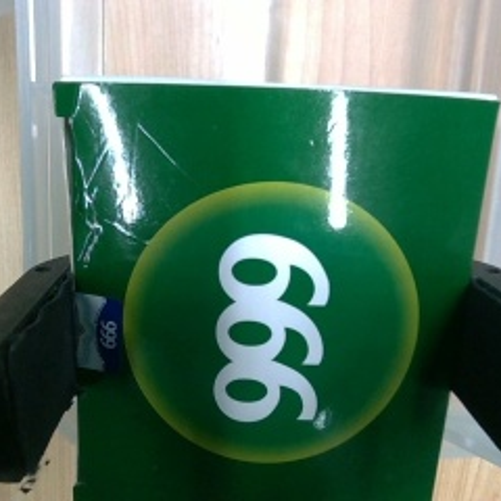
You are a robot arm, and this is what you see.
Estimate the green label at (272, 303)'s real width, not how big it looks in the image. Reply in plain English. -> Width-wise, the green label at (272, 303) comes in at 5.3 cm.
Give me the depth of the green label at (272, 303). Reply in plain English. -> Looking through the camera, the green label at (272, 303) is about 8.1 cm away.
